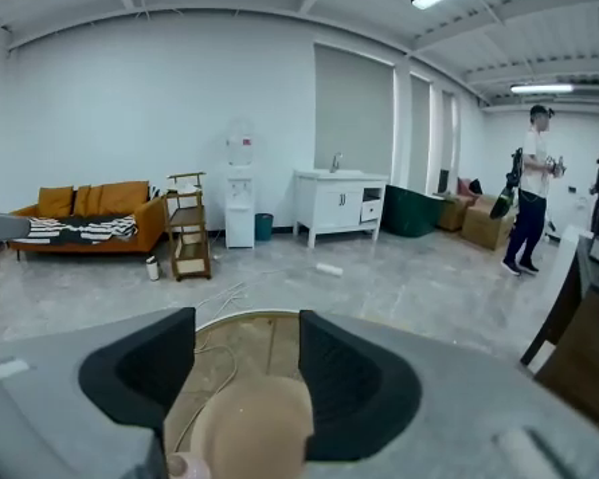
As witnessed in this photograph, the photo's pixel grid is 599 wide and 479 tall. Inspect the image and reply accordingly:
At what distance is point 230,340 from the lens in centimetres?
59.3

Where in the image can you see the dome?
(249,443)

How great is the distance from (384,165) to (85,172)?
398.3 cm

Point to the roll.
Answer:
[188, 474]

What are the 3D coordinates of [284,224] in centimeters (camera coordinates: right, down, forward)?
(-18.7, -18.0, 251.3)

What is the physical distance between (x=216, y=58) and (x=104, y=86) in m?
1.294

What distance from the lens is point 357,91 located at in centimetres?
238.8

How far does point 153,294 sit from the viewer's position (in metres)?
1.155

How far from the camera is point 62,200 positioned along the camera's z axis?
3.896ft

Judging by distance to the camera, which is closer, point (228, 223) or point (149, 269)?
point (149, 269)

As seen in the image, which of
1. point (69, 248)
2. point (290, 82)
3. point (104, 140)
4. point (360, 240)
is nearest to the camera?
point (69, 248)

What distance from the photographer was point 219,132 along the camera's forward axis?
1.831m

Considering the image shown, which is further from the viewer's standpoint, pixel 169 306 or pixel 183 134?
pixel 183 134

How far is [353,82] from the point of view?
2.316 meters

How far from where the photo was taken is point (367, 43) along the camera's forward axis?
212.8 cm

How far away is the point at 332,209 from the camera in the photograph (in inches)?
85.00

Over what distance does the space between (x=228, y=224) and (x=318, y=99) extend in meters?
1.872

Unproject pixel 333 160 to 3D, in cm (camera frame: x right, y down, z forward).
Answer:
(44.6, -95.4, 241.7)

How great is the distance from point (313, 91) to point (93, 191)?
2739 mm
